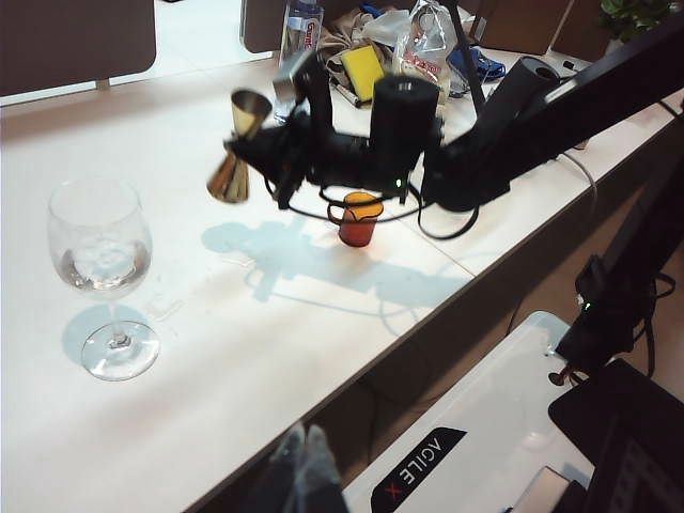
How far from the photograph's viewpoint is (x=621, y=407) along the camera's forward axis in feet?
1.955

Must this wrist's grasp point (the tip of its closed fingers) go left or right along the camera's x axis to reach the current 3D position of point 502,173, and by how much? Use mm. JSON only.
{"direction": "right", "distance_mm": 154}

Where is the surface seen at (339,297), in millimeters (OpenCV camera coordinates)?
(-15, 52, 631)

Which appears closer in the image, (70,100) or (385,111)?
(385,111)

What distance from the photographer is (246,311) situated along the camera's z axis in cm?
58.4

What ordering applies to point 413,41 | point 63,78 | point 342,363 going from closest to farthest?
point 342,363, point 63,78, point 413,41

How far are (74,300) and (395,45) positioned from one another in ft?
2.599

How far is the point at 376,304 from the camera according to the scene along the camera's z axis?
637mm

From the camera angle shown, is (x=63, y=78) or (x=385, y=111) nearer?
(x=385, y=111)

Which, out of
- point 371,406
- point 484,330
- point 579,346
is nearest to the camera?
point 579,346

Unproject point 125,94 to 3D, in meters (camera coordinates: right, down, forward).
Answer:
(-0.403, -0.292, 0.873)

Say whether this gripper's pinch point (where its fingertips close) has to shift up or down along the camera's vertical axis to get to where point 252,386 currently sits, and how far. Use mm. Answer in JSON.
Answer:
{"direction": "down", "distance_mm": 99}

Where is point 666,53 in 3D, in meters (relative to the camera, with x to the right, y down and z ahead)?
(0.242, -0.157, 0.373)

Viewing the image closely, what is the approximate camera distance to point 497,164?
1.501 feet

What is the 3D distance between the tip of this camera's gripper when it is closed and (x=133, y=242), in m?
0.349

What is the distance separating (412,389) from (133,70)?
3.495 feet

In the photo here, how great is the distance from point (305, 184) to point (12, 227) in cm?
40.3

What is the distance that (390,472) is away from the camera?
487 millimetres

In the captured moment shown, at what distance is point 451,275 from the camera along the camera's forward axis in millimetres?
710

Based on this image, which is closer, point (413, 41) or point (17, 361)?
point (17, 361)

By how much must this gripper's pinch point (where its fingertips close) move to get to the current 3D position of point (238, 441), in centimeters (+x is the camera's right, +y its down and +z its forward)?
(-9.9, 14.0, 37.6)

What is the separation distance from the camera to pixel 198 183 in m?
0.738

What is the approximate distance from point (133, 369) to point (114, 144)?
42.0 centimetres

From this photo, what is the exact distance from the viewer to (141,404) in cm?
47.8

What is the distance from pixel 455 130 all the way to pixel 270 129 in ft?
2.028

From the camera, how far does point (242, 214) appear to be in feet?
2.322

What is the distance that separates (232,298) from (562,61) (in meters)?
1.380
